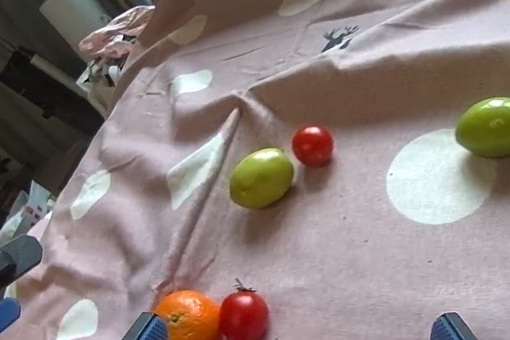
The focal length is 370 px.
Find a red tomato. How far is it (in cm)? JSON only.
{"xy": [243, 318], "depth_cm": 19.2}
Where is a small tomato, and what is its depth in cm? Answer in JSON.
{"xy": [313, 145], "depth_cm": 24.5}
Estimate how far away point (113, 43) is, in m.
0.590
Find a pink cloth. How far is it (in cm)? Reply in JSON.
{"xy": [423, 55], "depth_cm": 22.9}
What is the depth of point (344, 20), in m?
0.358
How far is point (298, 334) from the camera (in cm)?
19.4
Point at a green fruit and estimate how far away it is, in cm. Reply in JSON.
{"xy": [261, 177], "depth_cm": 23.7}
